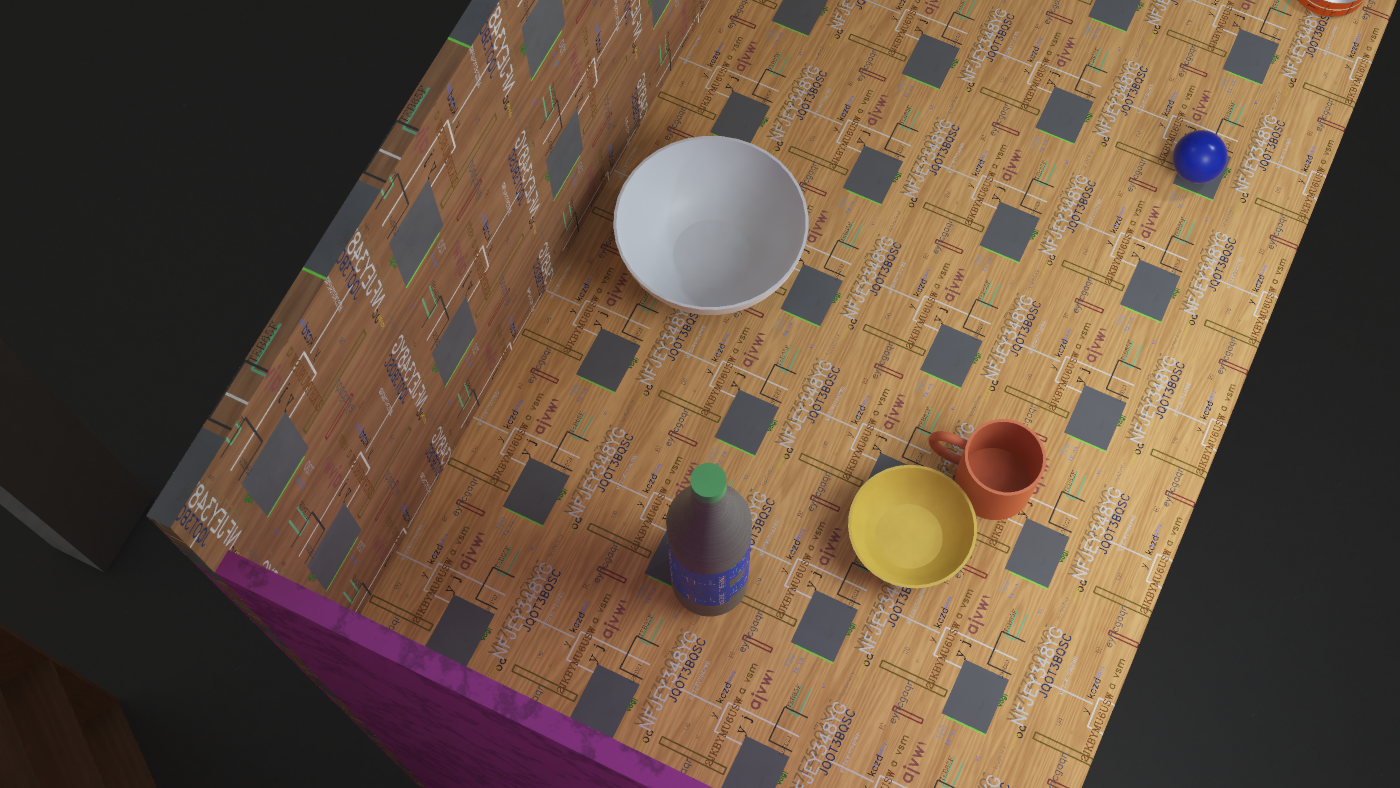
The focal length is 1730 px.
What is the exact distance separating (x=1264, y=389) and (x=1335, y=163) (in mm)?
436

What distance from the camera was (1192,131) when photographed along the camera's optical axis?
183.2 cm

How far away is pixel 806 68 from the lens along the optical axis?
1.915 meters

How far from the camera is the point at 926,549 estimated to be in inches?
67.12

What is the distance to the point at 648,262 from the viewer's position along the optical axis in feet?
5.929

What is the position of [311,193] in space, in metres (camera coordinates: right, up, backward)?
(-0.643, 0.332, -2.859)

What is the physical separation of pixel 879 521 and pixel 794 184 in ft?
1.168

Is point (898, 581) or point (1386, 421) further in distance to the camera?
point (1386, 421)

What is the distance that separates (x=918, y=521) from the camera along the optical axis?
1716mm

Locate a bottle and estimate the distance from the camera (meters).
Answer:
[709, 543], 1.494 meters

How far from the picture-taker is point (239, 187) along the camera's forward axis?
112.76 inches

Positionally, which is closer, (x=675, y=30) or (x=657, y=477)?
(x=657, y=477)

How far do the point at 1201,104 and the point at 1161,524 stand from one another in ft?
1.605

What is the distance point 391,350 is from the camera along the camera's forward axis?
1464 millimetres

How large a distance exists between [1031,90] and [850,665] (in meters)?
0.677

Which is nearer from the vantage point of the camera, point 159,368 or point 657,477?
point 657,477

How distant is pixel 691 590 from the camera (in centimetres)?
161.1

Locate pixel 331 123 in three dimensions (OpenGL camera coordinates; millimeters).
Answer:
(-620, 455, -2908)
